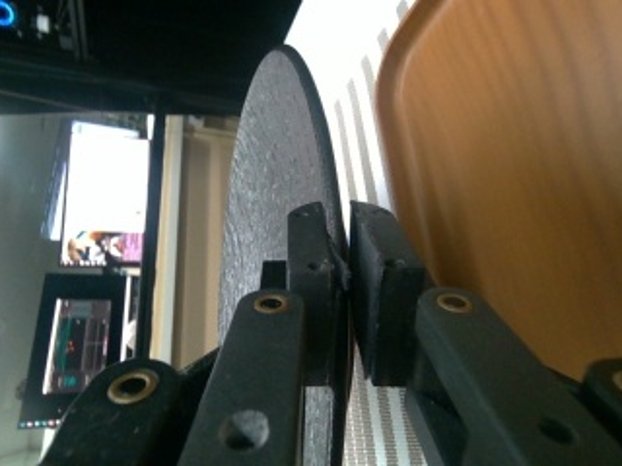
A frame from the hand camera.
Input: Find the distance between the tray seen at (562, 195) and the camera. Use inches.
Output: About 5.9 inches.
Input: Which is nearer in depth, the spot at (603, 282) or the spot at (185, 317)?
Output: The spot at (603, 282).
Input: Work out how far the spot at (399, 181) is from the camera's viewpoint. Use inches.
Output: About 9.1 inches.
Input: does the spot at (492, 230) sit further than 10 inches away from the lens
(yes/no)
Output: No.
